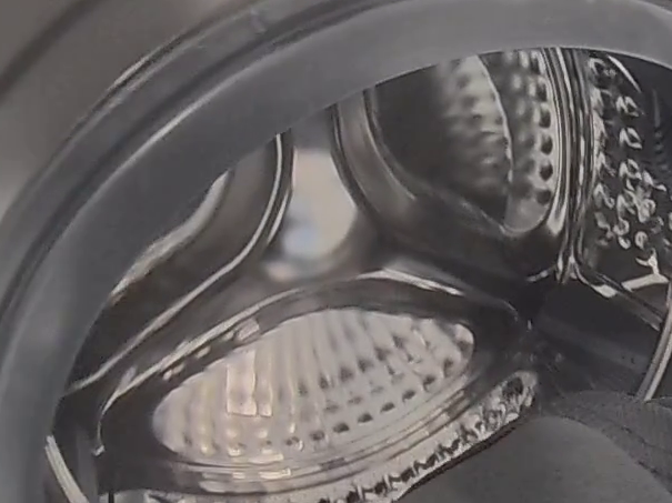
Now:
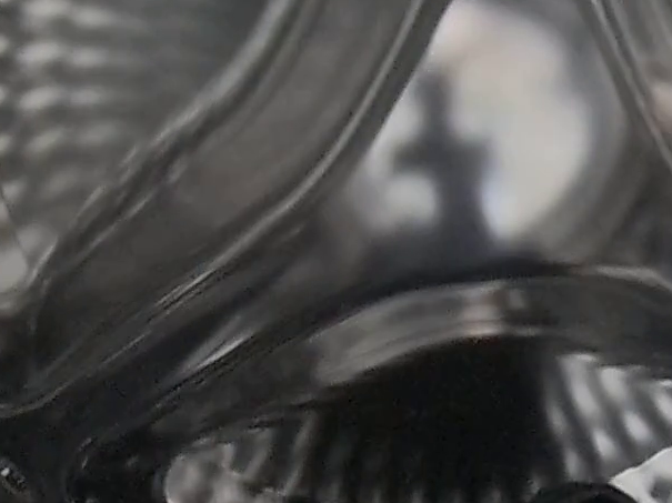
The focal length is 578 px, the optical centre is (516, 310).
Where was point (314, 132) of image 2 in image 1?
[232, 237]
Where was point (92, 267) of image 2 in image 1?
[121, 309]
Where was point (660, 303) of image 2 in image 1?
[395, 285]
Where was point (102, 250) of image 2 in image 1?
[127, 300]
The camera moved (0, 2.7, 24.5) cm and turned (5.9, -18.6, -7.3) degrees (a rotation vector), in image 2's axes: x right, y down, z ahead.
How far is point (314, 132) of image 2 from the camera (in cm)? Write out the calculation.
Match in image 1: (232, 237)
Lens distortion: too large to triangulate
Depth by eye ≈ 15.9 cm
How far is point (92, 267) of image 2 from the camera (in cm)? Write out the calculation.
Match in image 1: (121, 309)
Lens distortion: too large to triangulate
Depth by eye ≈ 17.0 cm
